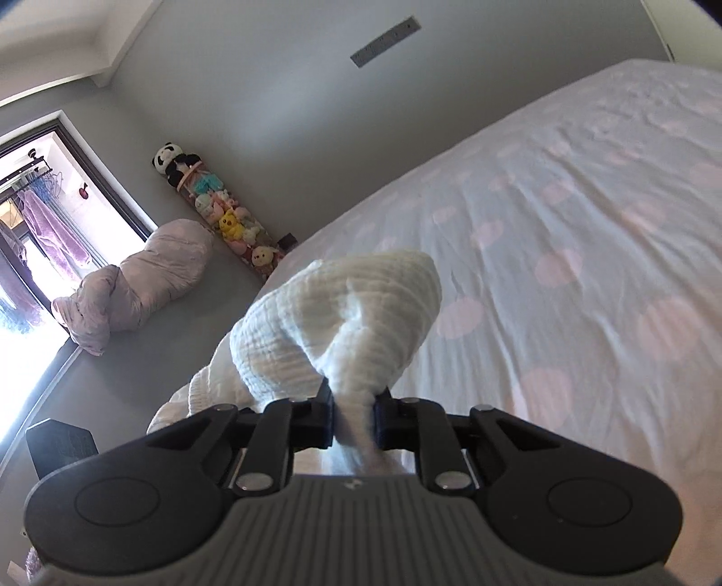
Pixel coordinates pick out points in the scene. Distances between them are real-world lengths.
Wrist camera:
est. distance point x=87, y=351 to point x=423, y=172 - 165 cm
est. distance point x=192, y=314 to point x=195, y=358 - 26 cm
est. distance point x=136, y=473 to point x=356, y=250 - 86 cm
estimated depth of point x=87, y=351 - 123 cm
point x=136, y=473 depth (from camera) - 5 cm
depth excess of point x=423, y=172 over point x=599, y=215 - 67 cm
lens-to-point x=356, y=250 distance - 89 cm
